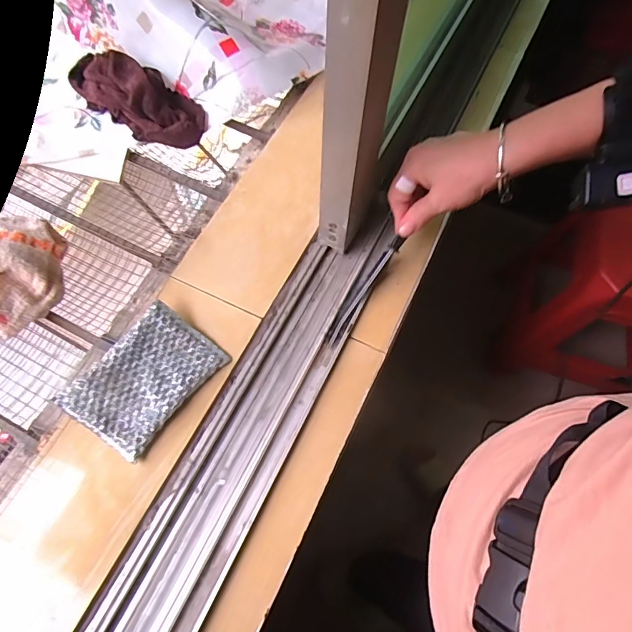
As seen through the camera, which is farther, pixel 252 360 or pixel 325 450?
pixel 252 360

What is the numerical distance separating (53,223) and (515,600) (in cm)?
58.1

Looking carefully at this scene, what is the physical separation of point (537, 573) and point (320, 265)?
0.336 m

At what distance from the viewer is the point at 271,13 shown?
0.659 m

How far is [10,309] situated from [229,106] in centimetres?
34.0

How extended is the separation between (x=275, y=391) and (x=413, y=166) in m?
0.246

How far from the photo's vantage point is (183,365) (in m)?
0.419

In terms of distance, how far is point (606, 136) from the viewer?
1.056ft

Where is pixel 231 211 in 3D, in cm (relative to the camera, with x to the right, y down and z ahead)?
(-9.9, -12.1, 51.0)

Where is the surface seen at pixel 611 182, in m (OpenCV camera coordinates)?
(0.217, -0.098, 0.322)

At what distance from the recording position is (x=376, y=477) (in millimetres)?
1127

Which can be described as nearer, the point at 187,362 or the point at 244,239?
the point at 187,362

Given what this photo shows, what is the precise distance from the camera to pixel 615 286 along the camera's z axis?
847 millimetres

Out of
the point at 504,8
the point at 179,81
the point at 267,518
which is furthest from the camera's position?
the point at 504,8

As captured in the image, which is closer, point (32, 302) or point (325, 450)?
point (325, 450)

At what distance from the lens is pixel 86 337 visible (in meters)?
0.464

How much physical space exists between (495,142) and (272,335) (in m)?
0.265

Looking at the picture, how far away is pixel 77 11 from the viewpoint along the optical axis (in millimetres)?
561

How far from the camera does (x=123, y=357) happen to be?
411 mm

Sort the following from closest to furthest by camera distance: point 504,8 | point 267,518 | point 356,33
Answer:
point 356,33
point 267,518
point 504,8

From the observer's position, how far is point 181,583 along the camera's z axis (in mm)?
365

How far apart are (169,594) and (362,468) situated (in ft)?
2.729

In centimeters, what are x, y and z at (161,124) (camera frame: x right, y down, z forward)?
(-19.1, -23.7, 54.3)
